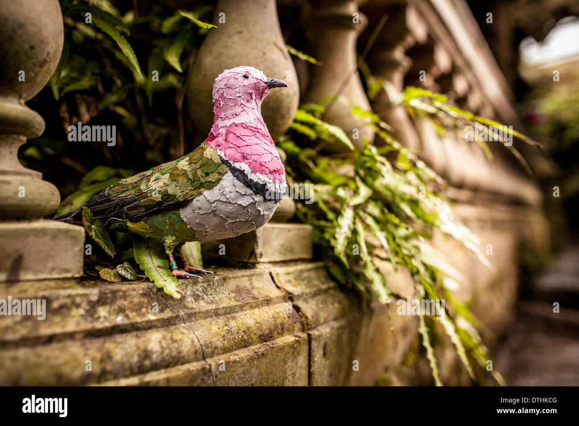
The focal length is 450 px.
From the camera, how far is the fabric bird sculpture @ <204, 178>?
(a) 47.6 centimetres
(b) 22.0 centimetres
a

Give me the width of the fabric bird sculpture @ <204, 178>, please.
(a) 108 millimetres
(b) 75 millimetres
a

